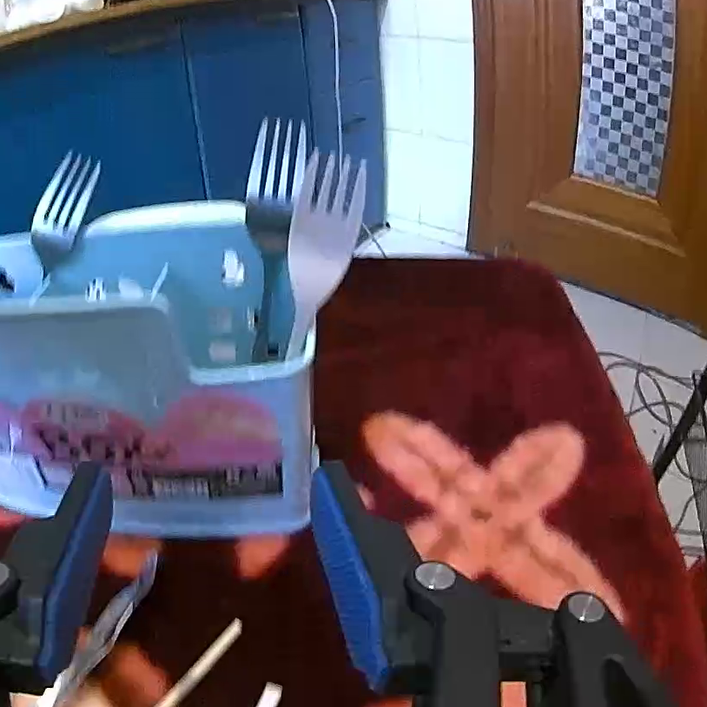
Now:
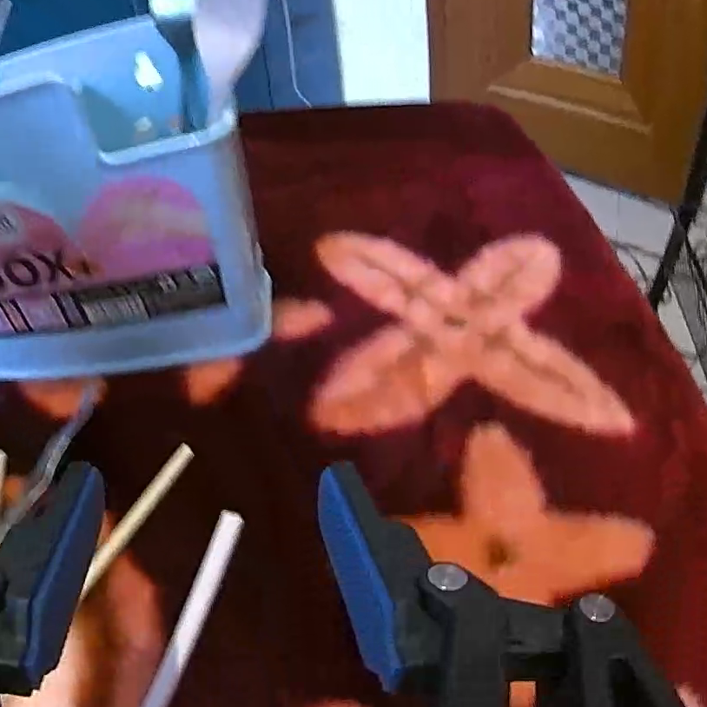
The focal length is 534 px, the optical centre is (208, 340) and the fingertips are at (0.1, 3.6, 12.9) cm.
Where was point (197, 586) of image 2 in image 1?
out of view
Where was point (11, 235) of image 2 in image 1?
[94, 421]
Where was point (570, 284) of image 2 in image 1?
[588, 475]
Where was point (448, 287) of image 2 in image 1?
[479, 478]
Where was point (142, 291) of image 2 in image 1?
[210, 478]
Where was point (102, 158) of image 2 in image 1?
[192, 376]
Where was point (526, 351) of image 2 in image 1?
[540, 546]
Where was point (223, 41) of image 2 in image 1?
[314, 264]
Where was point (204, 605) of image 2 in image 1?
out of view
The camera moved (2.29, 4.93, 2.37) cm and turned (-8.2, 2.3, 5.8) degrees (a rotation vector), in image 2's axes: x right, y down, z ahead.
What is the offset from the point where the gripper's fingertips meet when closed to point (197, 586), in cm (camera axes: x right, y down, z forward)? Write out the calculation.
Match in image 1: out of view, so can't triangulate
Estimated depth ≈ 16.2 cm
Right of the camera ≈ -0.3 cm
Down from the camera ≈ 8.1 cm
From the fingertips = (right, down, depth) - fingertips = (-0.3, 8.1, 16.2) - (0.1, 3.6, 12.9) = (-0.4, 4.5, 3.3) cm
Between the fingers? no
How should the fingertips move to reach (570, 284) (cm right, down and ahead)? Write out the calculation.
Match in image 1: (588, 475)
Lens distortion: too large to triangulate
Estimated depth ≈ 22.7 cm
Right of the camera ≈ 18.6 cm
Down from the camera ≈ -2.9 cm
From the fingertips = (right, down, depth) - fingertips = (18.6, -2.9, 22.7) - (0.1, 3.6, 12.9) = (18.5, -6.5, 9.8) cm
Between the fingers? no
